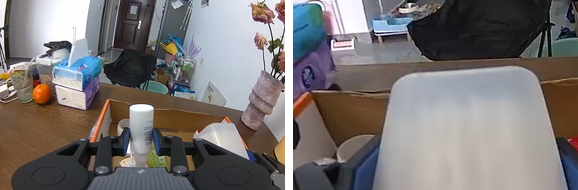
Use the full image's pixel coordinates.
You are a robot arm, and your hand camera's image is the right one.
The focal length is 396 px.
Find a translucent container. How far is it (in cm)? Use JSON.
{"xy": [469, 146], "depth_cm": 11.4}
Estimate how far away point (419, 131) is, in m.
0.120
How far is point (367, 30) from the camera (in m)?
2.875
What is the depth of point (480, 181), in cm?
10.4
